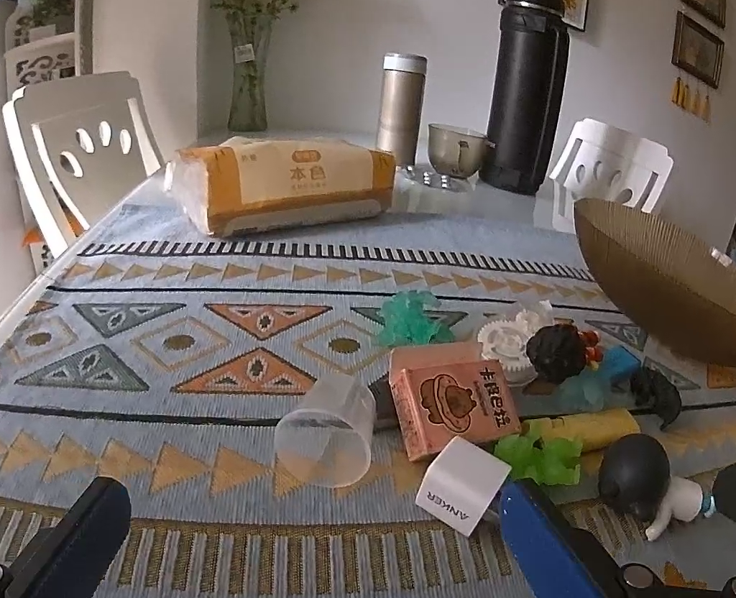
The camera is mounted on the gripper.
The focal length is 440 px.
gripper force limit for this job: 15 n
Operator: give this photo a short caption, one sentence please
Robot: a patterned tablecloth with a jumble of small toys and household bits on it.
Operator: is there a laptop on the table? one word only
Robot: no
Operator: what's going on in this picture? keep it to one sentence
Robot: a gripper is reaching over a dining table scattered with small colorful items, with a packet, a tumbler and a big black flask further back and white chairs around it.
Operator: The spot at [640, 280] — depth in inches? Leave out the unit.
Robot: 11.2
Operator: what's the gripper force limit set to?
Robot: 15 n
